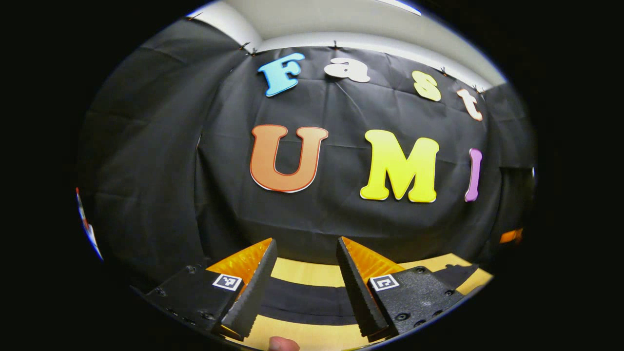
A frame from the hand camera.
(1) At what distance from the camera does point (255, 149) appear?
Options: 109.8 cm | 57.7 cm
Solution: 57.7 cm
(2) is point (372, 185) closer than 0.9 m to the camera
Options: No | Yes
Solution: Yes
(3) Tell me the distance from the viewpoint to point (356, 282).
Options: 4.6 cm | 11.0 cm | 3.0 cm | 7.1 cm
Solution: 7.1 cm
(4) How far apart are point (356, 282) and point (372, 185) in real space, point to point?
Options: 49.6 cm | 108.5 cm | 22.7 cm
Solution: 49.6 cm
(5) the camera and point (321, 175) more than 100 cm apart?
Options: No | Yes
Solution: No
